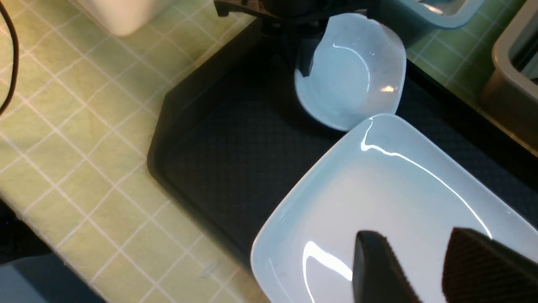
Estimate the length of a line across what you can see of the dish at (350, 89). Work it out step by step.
Actual size ~ 12.1 cm
Edges: (323, 123), (387, 27)
Apparent size = sqrt((387 - 323)**2 + (123 - 27)**2) = 115 px
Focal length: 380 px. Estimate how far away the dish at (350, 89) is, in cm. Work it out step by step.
Distance from the camera = focal length * actual size / apparent size = 380 * 12.1 / 115 = 40.0 cm
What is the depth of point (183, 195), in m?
0.380
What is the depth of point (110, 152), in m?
0.395
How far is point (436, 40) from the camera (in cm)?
46.5
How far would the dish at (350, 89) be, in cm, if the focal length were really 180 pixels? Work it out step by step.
Distance from the camera = focal length * actual size / apparent size = 180 * 12.1 / 115 = 18.9 cm
